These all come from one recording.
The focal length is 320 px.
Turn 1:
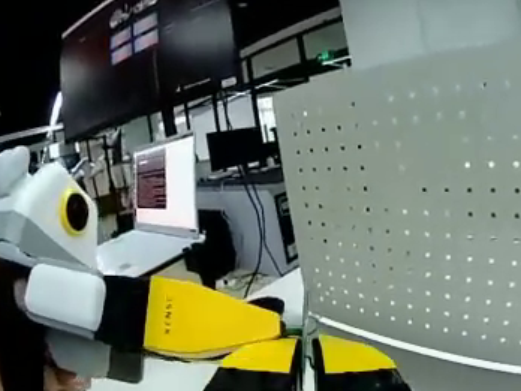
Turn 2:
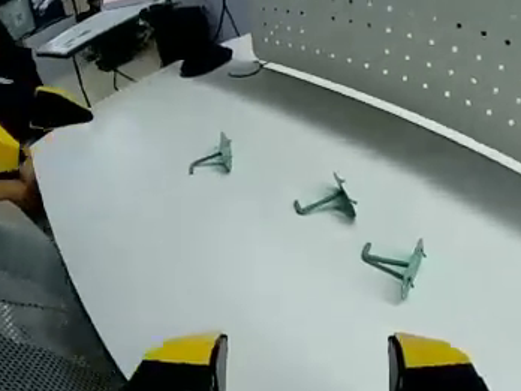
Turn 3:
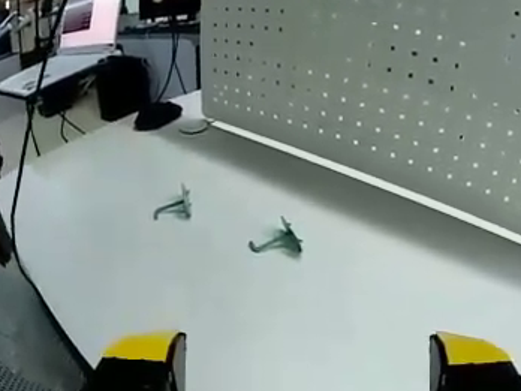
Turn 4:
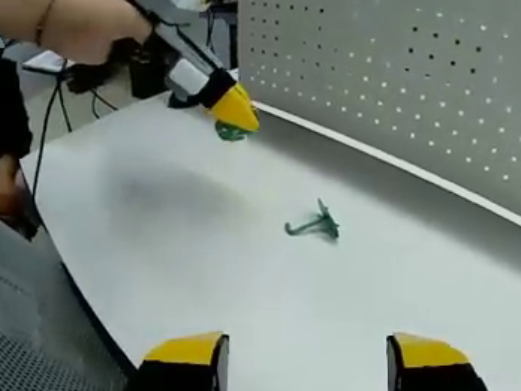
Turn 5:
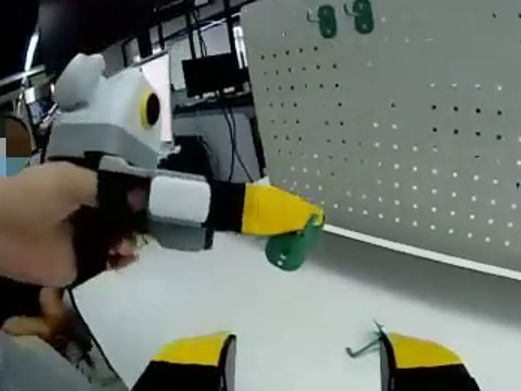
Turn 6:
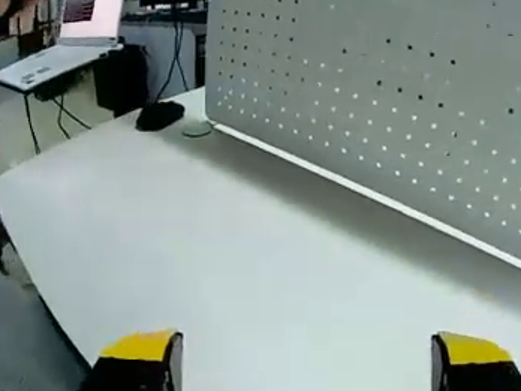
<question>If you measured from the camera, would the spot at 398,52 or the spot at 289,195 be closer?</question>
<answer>spot at 398,52</answer>
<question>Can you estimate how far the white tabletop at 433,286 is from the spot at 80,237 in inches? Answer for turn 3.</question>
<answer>14.5</answer>
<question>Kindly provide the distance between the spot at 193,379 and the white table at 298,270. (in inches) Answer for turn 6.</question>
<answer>5.9</answer>
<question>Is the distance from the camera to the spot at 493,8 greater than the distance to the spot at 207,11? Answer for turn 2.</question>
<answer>No.</answer>
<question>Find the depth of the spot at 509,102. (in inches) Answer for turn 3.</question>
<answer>9.5</answer>
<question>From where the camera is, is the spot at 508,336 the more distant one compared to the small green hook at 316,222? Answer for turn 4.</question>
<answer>No.</answer>
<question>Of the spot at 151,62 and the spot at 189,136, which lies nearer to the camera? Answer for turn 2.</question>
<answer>spot at 189,136</answer>
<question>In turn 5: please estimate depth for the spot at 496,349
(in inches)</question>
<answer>8.8</answer>
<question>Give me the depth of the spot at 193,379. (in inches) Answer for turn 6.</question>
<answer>8.3</answer>
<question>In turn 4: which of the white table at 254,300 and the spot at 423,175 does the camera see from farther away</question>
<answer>spot at 423,175</answer>
